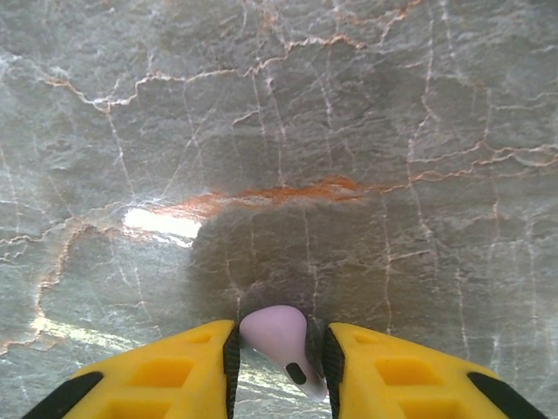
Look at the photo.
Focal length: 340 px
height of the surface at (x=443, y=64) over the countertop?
0.0 centimetres
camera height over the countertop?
7.7 centimetres
